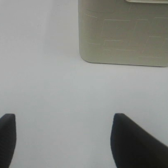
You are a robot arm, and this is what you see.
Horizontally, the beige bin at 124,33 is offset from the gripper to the right.
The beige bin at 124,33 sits 390 millimeters from the camera.
